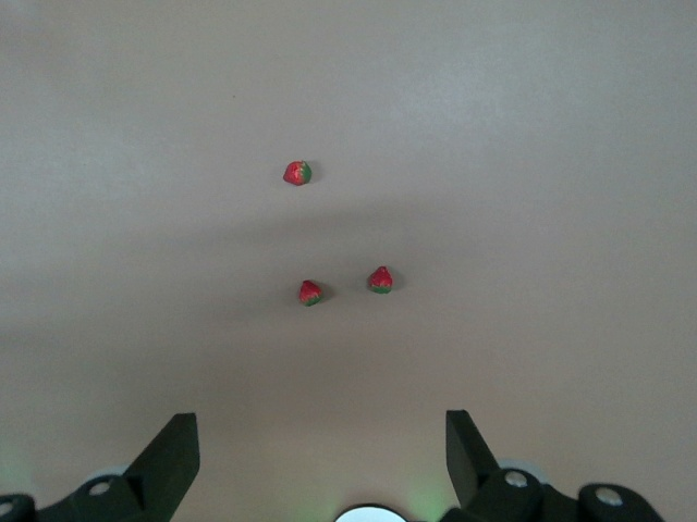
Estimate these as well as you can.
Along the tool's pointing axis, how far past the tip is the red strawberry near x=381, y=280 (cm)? The red strawberry near x=381, y=280: 41.2 cm.
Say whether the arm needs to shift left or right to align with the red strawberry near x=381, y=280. Going by the photo, right.
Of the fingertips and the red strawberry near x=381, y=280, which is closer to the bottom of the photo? The fingertips are closer to the bottom edge than the red strawberry near x=381, y=280.
